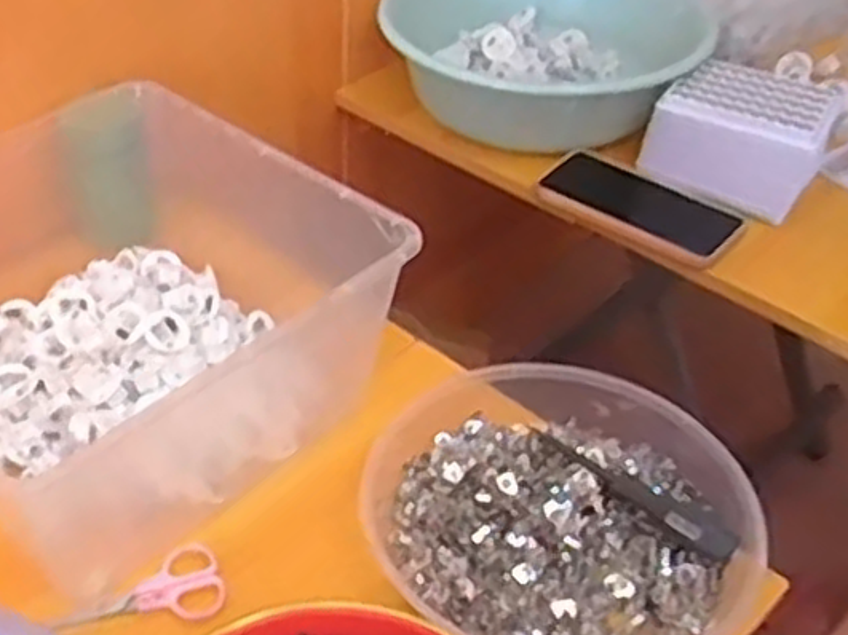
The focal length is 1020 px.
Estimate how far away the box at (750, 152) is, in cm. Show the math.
Endpoints: (654, 105), (822, 164)
True size ≈ 15.3 cm
Apparent size = √((822 - 654)² + (164 - 105)²) = 178 px
Depth = focal length × true size / apparent size = 1020 × 15.3 / 178 = 87.7 cm
